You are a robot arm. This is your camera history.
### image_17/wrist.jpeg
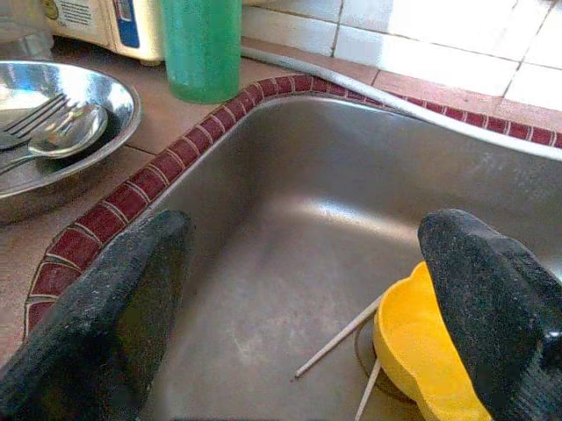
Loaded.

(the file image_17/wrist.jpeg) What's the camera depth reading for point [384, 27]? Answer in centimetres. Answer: 37.3 cm
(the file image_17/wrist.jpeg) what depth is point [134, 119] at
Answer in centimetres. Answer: 20.0 cm
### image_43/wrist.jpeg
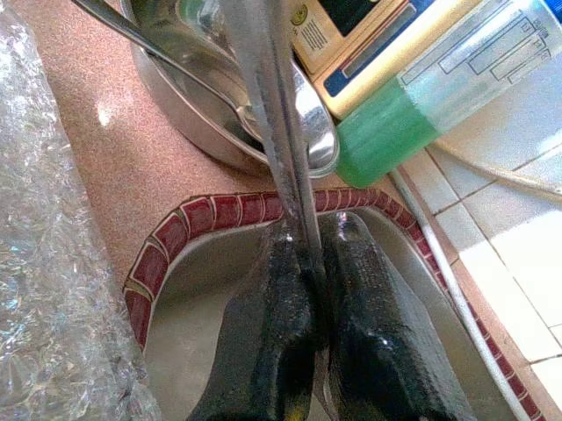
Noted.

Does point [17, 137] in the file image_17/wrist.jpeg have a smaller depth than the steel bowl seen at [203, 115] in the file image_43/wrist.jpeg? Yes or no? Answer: no
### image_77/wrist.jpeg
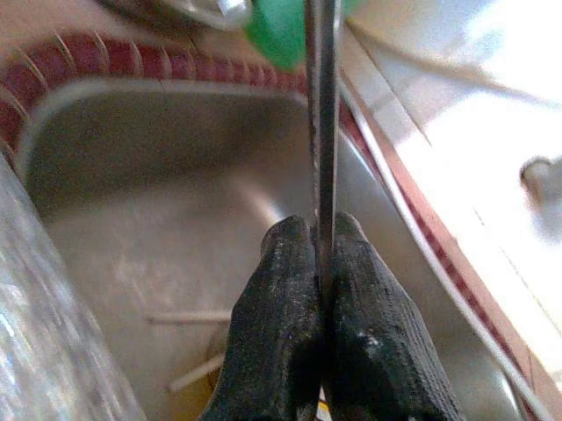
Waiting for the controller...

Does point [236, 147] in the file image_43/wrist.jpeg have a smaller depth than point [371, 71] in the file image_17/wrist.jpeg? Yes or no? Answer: yes
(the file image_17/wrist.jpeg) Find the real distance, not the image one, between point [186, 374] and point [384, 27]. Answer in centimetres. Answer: 38.3 cm
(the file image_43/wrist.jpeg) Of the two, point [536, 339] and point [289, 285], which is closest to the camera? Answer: point [289, 285]
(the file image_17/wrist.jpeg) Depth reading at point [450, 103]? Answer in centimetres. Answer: 34.8 cm
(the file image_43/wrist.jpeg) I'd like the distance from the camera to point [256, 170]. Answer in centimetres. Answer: 19.3 cm
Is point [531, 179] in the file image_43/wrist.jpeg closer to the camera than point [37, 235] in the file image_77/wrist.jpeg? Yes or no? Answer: no
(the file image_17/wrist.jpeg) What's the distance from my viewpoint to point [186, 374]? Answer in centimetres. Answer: 27.6 cm
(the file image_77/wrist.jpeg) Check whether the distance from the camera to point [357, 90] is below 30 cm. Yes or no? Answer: no
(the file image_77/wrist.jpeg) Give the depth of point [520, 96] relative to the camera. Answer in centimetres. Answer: 35.9 cm
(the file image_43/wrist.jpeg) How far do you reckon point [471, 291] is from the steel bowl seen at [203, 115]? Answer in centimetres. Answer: 35.8 cm
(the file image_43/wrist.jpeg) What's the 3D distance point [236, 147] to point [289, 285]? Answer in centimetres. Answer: 11.6 cm
